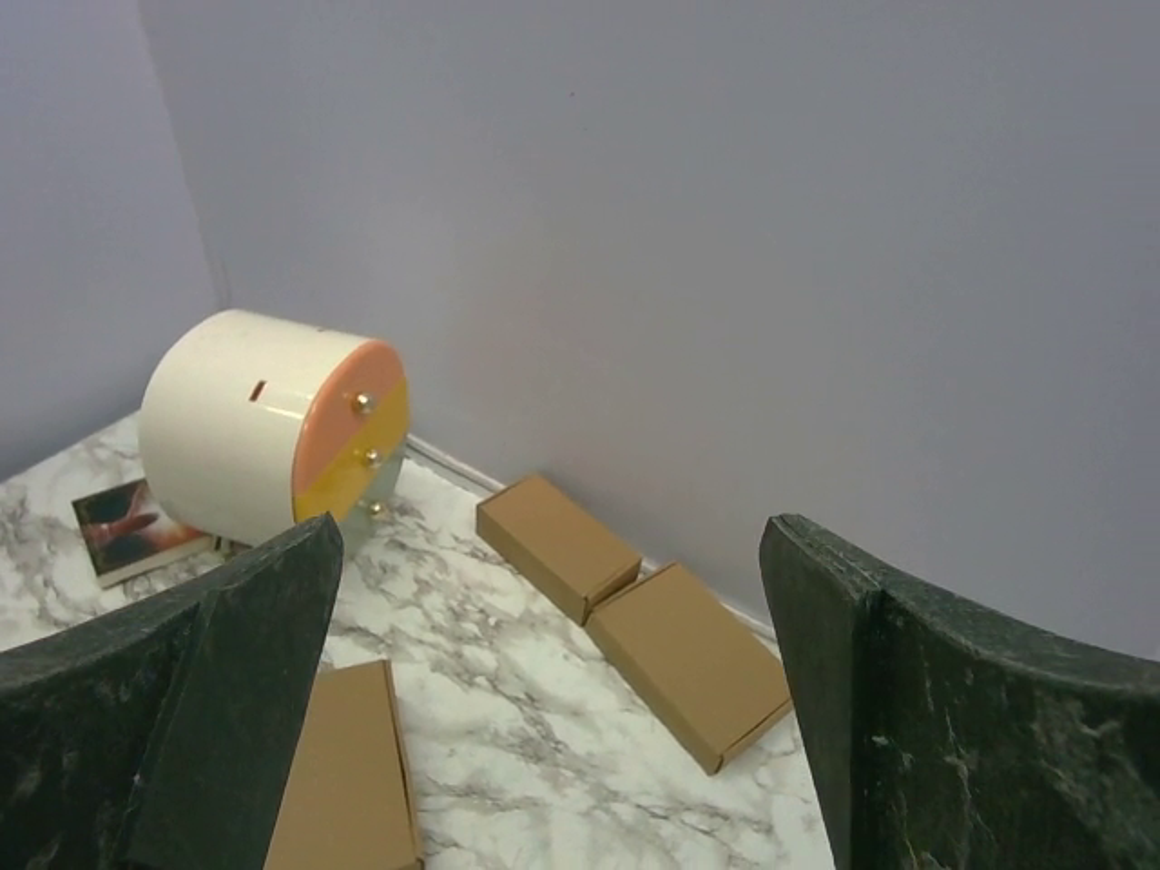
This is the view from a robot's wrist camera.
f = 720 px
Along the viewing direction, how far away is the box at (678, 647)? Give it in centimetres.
74.4 centimetres
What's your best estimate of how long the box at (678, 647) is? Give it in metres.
0.201 metres
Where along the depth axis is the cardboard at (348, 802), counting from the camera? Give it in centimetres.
56.2 centimetres
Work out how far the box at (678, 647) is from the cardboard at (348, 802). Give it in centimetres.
34.6 centimetres
